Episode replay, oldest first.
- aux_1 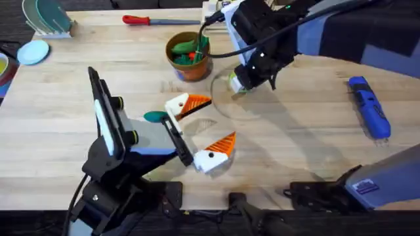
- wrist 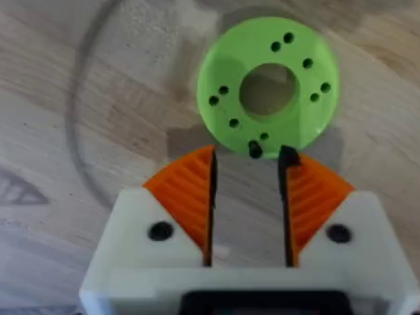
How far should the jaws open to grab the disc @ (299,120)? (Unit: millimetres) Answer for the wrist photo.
86
